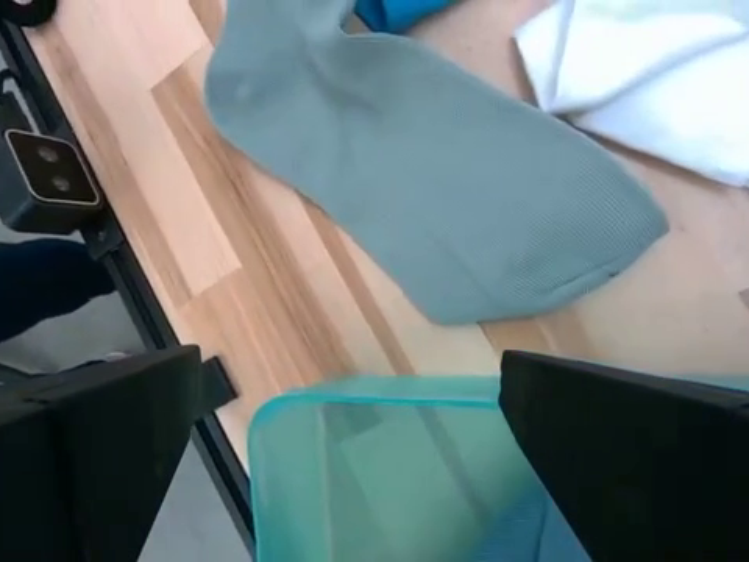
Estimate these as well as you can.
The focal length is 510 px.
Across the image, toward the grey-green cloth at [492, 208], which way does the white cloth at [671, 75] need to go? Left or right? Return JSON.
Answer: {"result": "left"}
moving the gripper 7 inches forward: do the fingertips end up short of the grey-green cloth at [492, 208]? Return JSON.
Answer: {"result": false}
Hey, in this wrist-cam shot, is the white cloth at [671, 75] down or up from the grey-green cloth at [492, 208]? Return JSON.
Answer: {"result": "up"}
